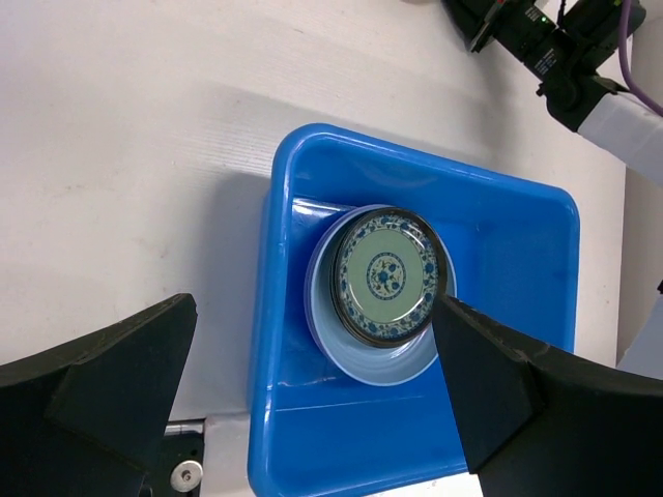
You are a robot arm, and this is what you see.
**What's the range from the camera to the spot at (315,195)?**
Approx. 17.4 in.

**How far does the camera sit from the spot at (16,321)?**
Approx. 12.9 in.

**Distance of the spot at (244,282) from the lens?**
Approx. 16.5 in.

